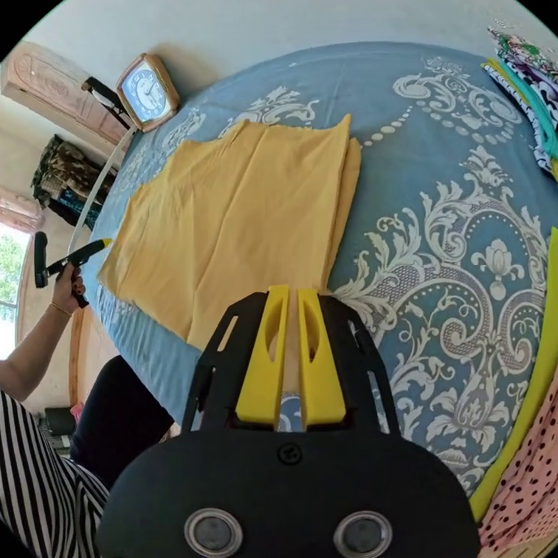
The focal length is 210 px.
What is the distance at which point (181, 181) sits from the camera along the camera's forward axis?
0.41m

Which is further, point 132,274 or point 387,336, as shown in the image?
point 132,274

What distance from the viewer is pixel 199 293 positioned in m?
0.31

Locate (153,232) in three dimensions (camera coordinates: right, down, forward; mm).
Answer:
(-315, -120, 465)

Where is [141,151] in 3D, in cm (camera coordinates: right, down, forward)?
(-73.3, -68.5, 84.9)

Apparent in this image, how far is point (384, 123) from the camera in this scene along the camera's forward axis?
0.26m

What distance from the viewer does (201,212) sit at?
358mm

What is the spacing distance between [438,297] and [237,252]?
0.26 metres

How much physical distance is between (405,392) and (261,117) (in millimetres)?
584

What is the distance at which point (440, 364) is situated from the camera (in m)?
0.16

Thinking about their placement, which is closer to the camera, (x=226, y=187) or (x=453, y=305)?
(x=453, y=305)

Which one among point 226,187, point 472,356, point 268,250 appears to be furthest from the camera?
point 226,187

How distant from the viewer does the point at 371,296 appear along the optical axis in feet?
0.70

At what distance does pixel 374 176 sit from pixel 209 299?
292 mm

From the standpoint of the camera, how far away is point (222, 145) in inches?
15.43

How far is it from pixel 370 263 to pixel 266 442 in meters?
0.22

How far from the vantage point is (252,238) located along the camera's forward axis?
11.49 inches

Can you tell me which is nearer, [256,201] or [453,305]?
[453,305]

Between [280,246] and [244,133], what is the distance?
0.957 feet

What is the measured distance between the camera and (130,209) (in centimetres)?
59.4

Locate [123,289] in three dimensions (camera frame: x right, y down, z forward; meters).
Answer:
(-0.428, 0.022, 0.479)

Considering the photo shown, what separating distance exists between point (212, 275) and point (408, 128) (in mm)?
392

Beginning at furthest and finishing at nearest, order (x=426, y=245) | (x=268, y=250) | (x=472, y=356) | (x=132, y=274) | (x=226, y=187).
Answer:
1. (x=132, y=274)
2. (x=226, y=187)
3. (x=268, y=250)
4. (x=426, y=245)
5. (x=472, y=356)
